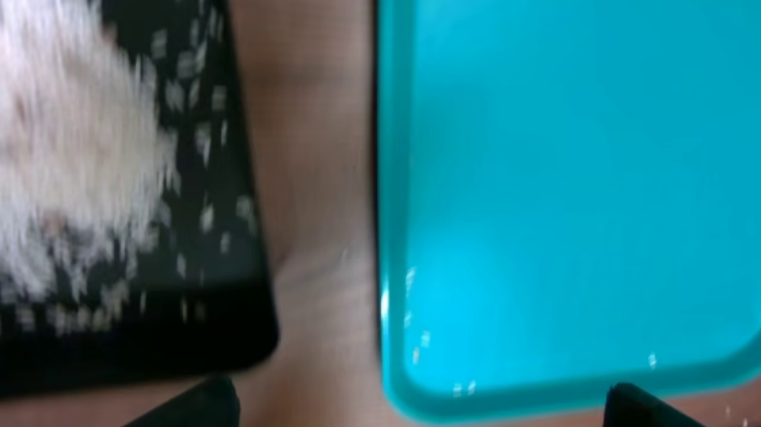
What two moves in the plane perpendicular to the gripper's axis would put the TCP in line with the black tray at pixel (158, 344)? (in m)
left: 0.135, down: 0.073
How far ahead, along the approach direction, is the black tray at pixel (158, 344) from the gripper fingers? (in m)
0.107
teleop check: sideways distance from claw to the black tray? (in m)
left: 0.135
